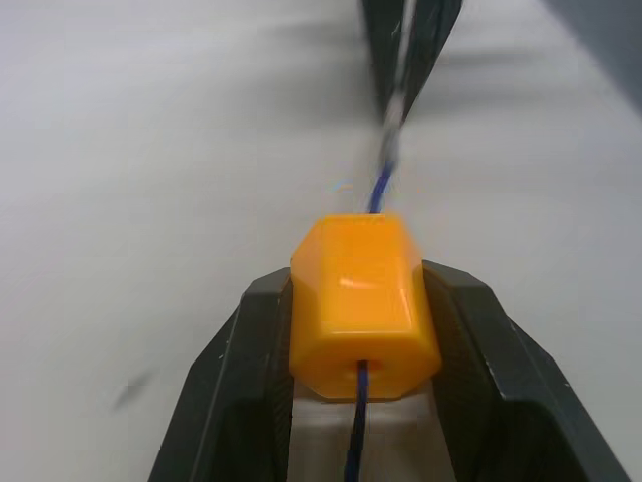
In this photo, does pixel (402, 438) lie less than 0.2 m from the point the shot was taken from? yes
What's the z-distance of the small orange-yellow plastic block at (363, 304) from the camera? 0.077 m.
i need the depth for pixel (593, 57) I'd estimate 0.165 m.
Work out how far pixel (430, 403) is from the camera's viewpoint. Depth: 0.091 m.
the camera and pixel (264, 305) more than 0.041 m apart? yes
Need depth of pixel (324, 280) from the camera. Around 0.082 m.
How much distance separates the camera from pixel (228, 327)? About 0.072 m.
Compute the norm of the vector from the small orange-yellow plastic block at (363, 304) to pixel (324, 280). 0.010 m
